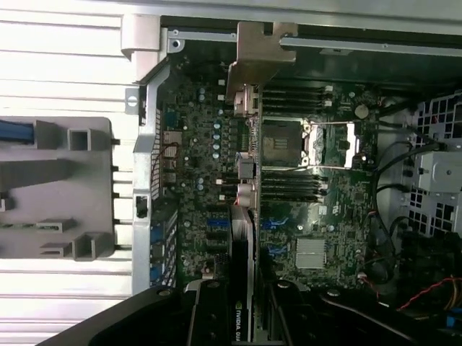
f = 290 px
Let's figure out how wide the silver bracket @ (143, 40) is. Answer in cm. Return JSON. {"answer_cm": 3.9}
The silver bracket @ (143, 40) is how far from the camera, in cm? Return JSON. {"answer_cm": 24.3}
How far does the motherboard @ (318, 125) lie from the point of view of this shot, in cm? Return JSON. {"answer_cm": 40.0}
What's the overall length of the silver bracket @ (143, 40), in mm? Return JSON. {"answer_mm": 56}
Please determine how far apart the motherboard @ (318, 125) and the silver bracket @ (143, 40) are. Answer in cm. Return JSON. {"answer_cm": 25.8}
